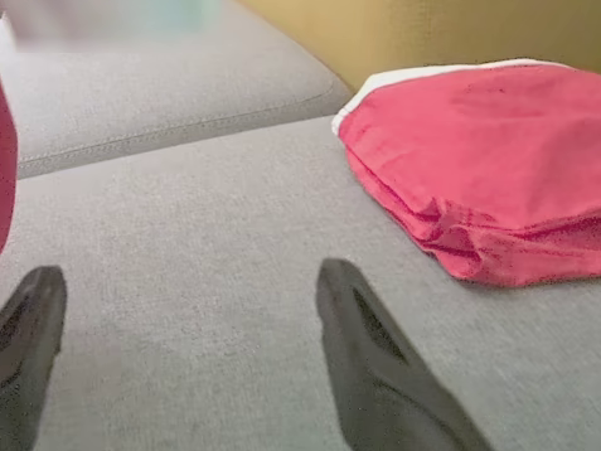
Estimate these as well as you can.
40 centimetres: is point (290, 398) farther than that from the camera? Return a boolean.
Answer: false
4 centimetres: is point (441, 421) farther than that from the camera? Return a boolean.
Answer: true
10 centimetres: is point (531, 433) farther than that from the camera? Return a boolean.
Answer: true
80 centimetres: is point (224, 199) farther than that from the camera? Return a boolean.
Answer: false
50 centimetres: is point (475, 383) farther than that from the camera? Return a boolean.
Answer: false
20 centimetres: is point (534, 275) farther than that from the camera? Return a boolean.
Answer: true
